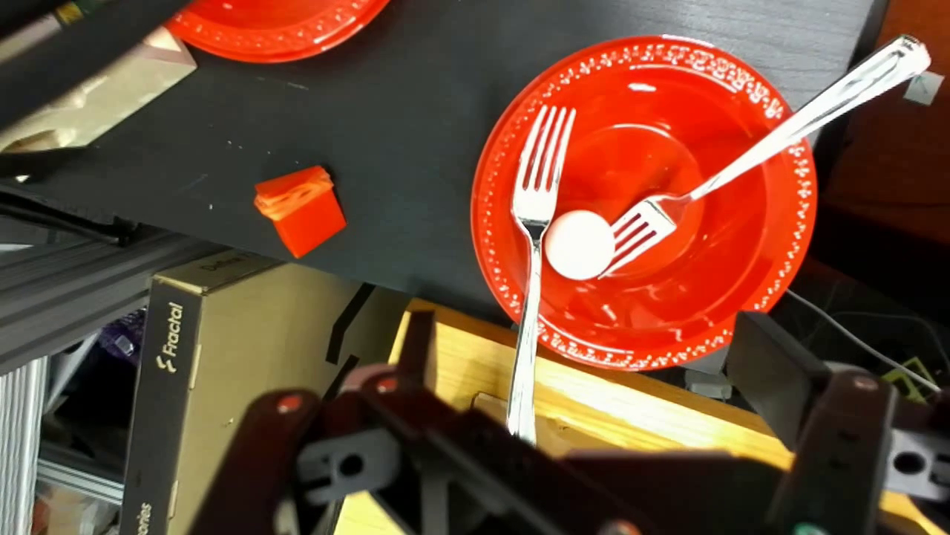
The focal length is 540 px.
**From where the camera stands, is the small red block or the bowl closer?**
bowl

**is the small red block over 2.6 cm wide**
Yes

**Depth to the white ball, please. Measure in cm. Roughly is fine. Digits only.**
31

